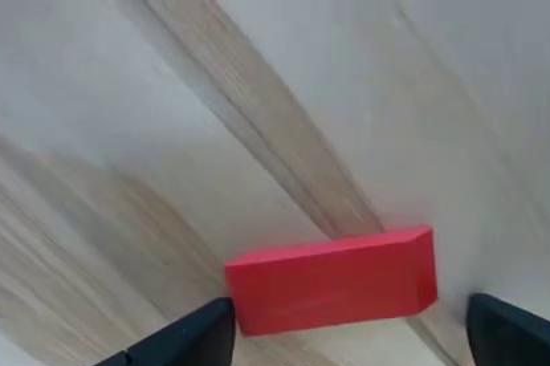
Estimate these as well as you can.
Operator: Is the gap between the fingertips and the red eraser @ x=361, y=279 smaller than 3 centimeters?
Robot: yes
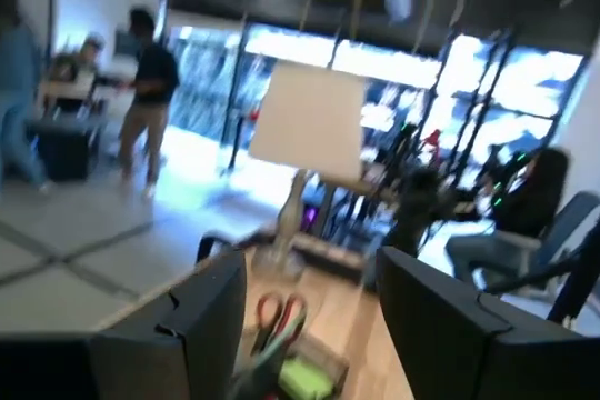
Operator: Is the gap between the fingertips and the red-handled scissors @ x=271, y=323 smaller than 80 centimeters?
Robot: yes
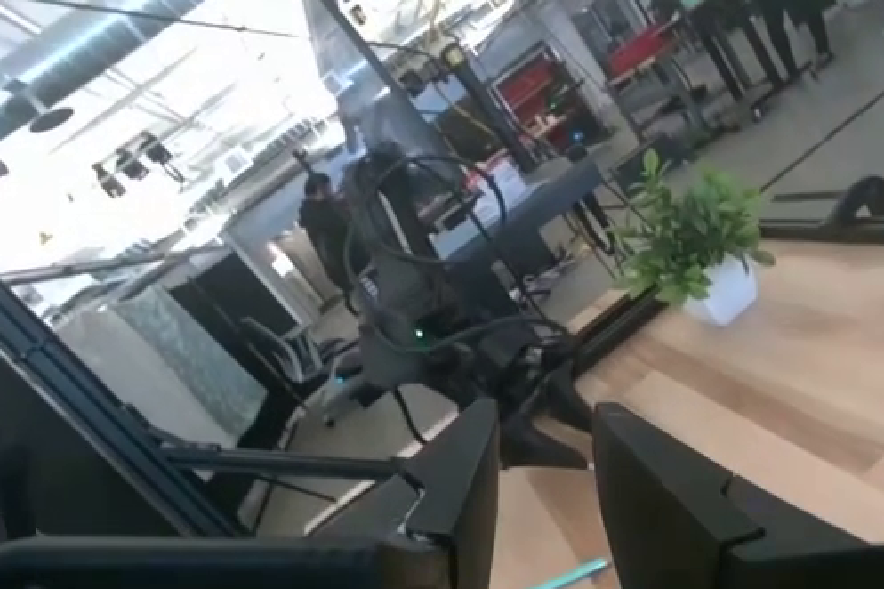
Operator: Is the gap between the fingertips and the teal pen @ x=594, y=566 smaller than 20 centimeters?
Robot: no
